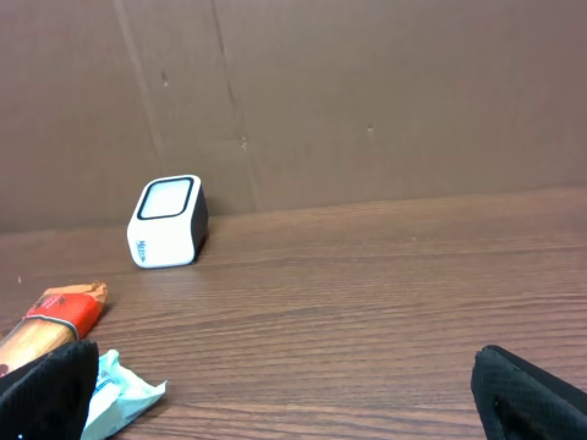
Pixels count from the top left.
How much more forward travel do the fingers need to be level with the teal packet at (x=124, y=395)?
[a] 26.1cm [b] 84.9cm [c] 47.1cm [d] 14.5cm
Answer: d
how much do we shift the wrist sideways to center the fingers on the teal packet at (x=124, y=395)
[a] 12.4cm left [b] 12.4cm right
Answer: a
